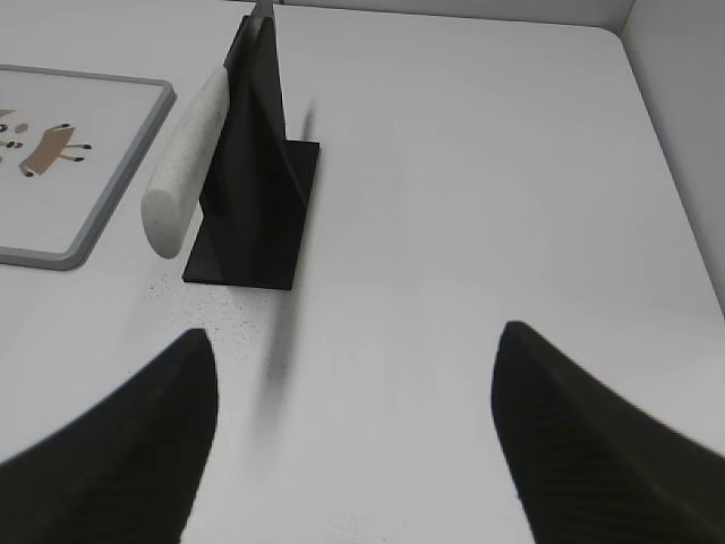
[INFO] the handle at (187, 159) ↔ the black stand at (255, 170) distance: 117 millimeters
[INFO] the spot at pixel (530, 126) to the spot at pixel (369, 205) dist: 183 millimeters
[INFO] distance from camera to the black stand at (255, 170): 384 millimeters
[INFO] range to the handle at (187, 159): 268 millimeters
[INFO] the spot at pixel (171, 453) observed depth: 91 millimeters
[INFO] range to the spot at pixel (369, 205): 452 millimeters
